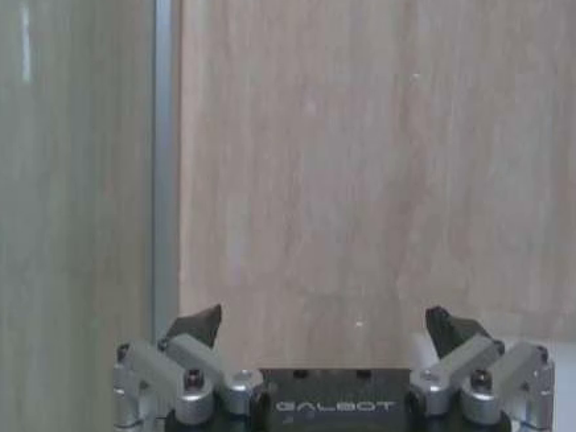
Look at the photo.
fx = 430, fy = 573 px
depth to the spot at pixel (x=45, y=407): 70.9 cm
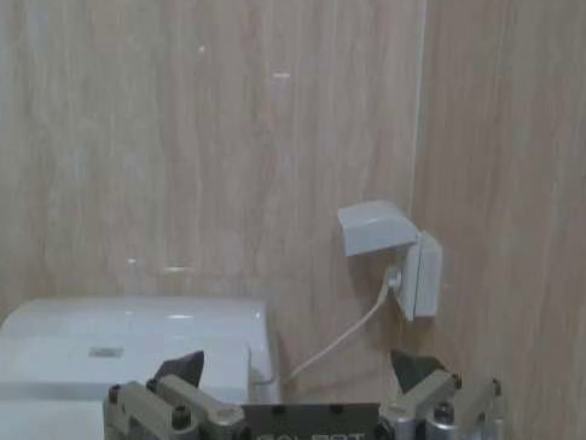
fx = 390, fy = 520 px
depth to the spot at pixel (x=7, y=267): 73.8 cm
